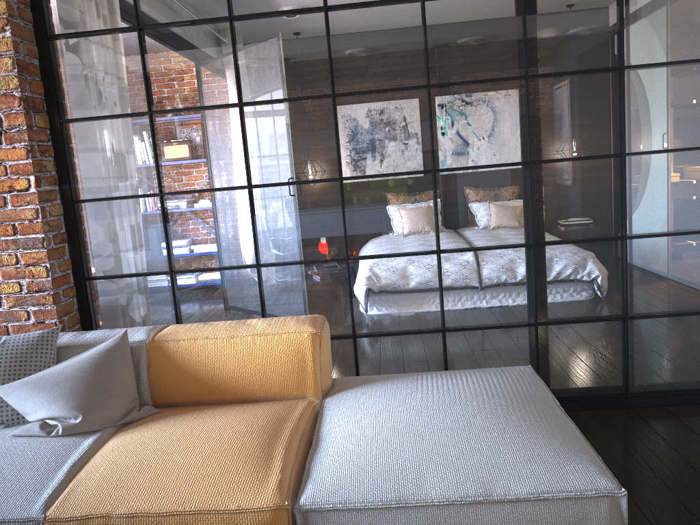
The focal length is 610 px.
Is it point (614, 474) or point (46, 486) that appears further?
point (614, 474)

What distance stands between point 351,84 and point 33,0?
4.86 feet

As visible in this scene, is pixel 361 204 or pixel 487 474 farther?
pixel 361 204

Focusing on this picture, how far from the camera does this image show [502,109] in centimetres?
271

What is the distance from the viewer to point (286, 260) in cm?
287

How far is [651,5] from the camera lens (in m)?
2.60

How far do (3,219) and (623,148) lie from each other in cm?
278

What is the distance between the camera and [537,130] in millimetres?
2711

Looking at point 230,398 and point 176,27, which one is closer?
point 230,398

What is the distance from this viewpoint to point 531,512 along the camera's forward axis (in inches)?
62.7

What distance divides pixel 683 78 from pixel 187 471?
2.55 metres

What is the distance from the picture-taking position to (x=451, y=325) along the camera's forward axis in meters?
2.88

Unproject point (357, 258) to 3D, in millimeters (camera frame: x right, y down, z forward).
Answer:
(37, -39, 2843)

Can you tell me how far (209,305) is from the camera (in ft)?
9.60

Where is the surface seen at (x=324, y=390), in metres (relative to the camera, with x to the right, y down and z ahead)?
(-0.10, 0.50, 2.43)

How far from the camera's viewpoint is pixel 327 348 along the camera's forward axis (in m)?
2.44

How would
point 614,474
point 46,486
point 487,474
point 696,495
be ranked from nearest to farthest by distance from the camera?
point 487,474 → point 46,486 → point 696,495 → point 614,474

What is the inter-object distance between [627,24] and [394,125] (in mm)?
1086

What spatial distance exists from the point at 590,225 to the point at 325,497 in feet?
5.93

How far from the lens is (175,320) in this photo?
295cm

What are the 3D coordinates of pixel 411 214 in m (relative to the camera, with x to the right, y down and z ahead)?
(0.29, -0.24, 2.80)

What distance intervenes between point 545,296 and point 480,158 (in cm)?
71

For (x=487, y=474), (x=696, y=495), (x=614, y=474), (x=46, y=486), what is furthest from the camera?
(x=614, y=474)
